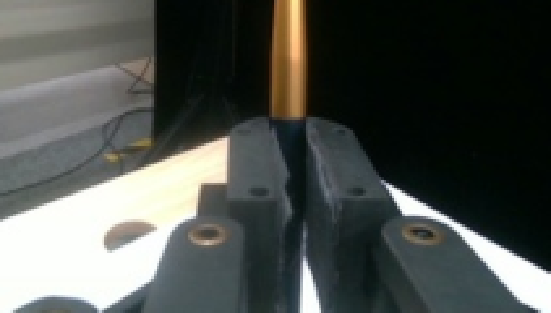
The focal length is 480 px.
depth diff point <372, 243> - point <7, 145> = -1.533 metres
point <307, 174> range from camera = 0.099 metres
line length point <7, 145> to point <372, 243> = 1.802 metres
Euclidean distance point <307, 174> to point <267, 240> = 0.024 metres
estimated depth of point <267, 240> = 0.079 metres
